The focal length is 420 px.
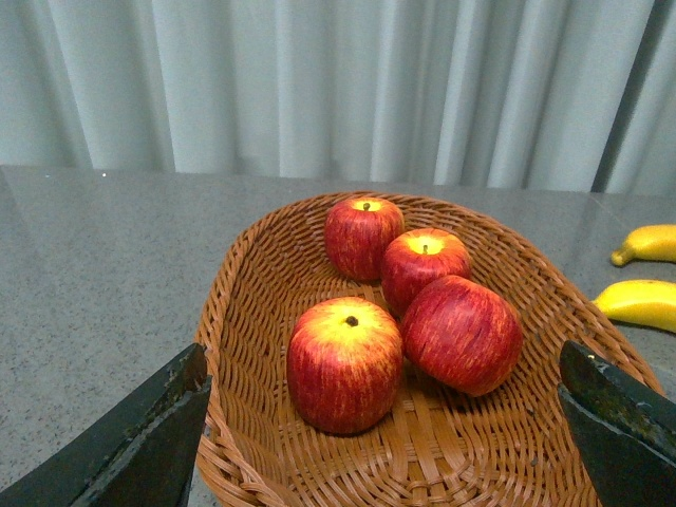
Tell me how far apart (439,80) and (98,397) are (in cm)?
57.4

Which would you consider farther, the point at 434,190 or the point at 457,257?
the point at 434,190

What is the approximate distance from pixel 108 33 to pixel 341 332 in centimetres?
60.3

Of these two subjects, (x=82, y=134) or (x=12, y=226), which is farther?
(x=82, y=134)

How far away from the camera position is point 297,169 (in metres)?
0.656

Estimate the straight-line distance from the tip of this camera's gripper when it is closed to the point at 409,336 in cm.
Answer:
15.2

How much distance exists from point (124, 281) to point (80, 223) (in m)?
0.165

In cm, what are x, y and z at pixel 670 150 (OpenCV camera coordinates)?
(50.4, -16.6, 63.4)

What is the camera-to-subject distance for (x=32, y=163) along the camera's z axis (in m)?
0.673

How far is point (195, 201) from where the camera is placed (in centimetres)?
56.7

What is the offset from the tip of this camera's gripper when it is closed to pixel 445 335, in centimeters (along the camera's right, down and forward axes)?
(4.9, 2.3, 13.2)

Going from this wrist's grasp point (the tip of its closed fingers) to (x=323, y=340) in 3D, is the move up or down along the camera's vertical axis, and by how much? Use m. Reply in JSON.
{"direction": "down", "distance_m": 0.024}

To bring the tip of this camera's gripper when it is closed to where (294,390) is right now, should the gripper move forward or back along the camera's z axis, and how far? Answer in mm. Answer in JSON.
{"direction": "forward", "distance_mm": 132}

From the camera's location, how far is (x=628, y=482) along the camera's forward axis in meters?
0.077

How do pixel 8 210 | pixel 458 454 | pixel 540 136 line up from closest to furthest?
1. pixel 458 454
2. pixel 8 210
3. pixel 540 136

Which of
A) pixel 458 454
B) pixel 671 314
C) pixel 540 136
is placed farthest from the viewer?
pixel 540 136

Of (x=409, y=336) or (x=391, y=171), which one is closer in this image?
(x=409, y=336)

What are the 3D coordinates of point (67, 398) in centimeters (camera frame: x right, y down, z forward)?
(-17.5, 9.0, 27.0)

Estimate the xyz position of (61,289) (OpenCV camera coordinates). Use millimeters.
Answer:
(-249, 27, 377)

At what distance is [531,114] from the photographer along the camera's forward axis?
604 mm

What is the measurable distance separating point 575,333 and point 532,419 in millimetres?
60

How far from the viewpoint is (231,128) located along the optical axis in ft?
2.156

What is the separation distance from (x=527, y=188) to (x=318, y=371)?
0.597 meters

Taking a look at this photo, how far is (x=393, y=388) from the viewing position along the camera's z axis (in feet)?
0.764

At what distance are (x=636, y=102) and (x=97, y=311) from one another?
72.7cm

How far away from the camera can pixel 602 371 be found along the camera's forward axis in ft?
0.279

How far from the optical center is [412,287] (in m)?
0.295
